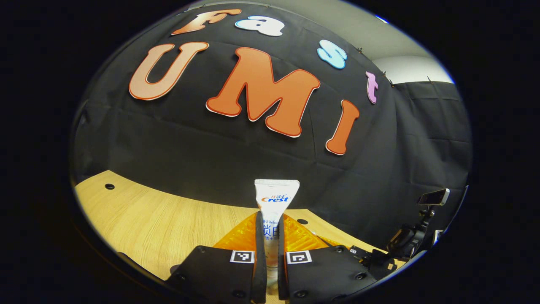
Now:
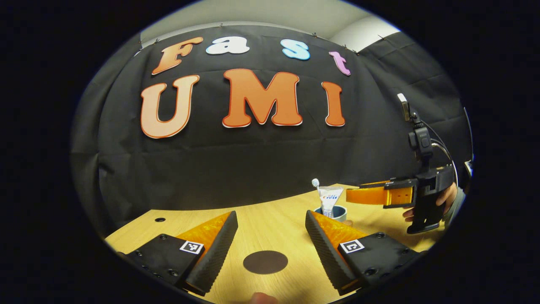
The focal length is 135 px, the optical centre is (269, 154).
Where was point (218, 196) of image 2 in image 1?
[171, 184]
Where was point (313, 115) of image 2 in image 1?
[315, 132]
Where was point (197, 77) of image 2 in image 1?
[207, 45]
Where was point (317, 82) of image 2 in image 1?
[337, 98]
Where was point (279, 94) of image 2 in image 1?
[288, 93]
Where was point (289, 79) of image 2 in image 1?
[308, 82]
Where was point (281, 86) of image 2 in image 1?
[295, 85]
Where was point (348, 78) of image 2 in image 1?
[371, 106]
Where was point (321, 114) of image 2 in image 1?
[324, 134]
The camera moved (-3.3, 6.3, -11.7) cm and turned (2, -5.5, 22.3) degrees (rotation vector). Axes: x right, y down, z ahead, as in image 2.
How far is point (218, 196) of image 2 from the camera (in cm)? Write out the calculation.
In image 1: (171, 184)
Lens distortion: too large to triangulate
Depth by eye ≈ 58.0 cm
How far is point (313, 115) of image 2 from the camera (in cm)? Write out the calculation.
In image 1: (315, 132)
Lens distortion: too large to triangulate
Depth by eye ≈ 67.7 cm
